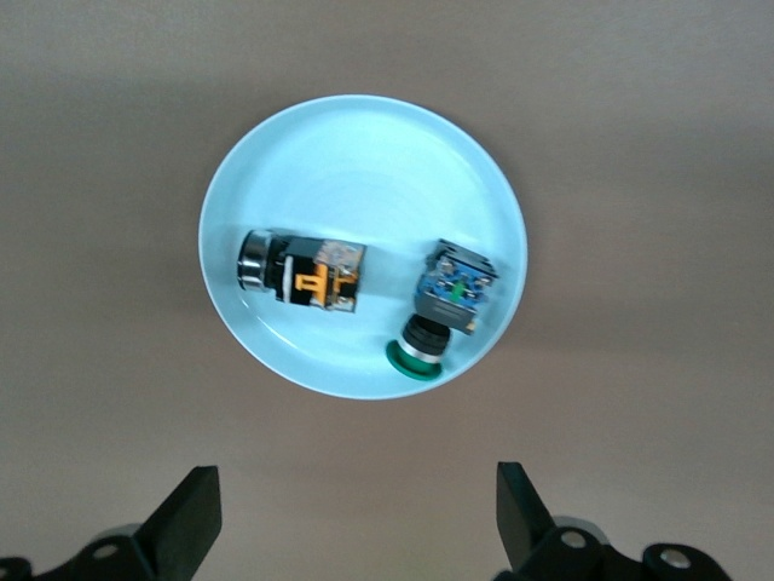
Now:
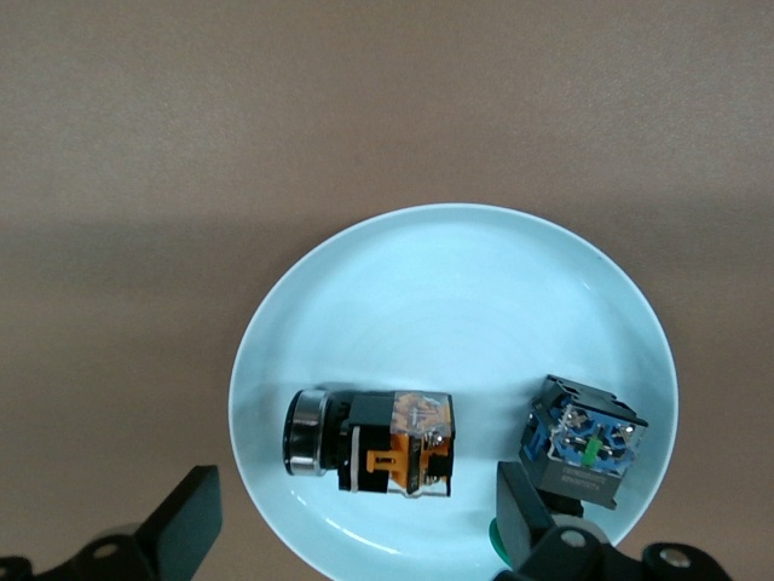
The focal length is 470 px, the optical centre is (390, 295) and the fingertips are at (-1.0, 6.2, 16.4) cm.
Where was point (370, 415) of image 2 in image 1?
[301, 250]
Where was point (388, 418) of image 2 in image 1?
[314, 253]
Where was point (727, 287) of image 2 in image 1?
[579, 186]
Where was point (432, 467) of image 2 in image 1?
[343, 291]
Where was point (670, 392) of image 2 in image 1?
[522, 259]
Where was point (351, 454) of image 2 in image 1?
[284, 275]
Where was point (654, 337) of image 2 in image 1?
[515, 217]
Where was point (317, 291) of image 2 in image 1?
[269, 154]
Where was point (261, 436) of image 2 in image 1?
[223, 263]
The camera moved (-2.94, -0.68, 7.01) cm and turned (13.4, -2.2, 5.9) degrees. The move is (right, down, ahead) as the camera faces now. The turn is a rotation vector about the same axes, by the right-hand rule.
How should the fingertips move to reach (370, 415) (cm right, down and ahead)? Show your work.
Same point in image 1: (301, 250)
Lens distortion: small
With the camera's turn undone = (301, 250) rotated by (-13.4, 2.2, -5.9) degrees = (321, 369)
Shift in x = 321 − 370 = -49 px
Pixels from centre = 321 − 390 = -69 px
Depth = (focal length × move right − pixels from centre × move ahead) / shift = (470 × (-2.94) − (-69) × 7.01) / (-49) = (-1381.8 − (-483.69)) / (-49) = -898.11 / (-49) = 18.3 cm
Right of the camera = (x − centre x) × depth / focal length = (370 − 390) × 18.3 / 470 = -0.8 cm
Down from the camera = (y − centre y) × depth / focal length = (415 − 295) × 18.3 / 470 = 4.7 cm
From the fingertips = (right, down, depth) − fingertips = (-0.8, 4.7, 18.3) − (-1.0, 6.2, 16.4) = (0.2, -1.5, 1.9) cm
Between the fingers? no
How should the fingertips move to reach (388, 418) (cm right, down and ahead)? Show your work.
Same point in image 1: (314, 253)
Lens distortion: small
With the camera's turn undone = (314, 253) rotated by (-13.4, 2.2, -5.9) degrees = (334, 370)
Shift in x = 334 − 388 = -54 px
Pixels from centre = 334 − 390 = -56 px
Depth = (focal length × move right − pixels from centre × move ahead) / shift = (470 × (-2.94) − (-56) × 7.01) / (-54) = (-1381.8 − (-392.56)) / (-54) = -989.24 / (-54) = 18.3 cm
Right of the camera = (x − centre x) × depth / focal length = (388 − 390) × 18.3 / 470 = -0.1 cm
Down from the camera = (y − centre y) × depth / focal length = (418 − 295) × 18.3 / 470 = 4.8 cm
From the fingertips = (right, down, depth) − fingertips = (-0.1, 4.8, 18.3) − (-1.0, 6.2, 16.4) = (0.9, -1.4, 1.9) cm
Between the fingers? no
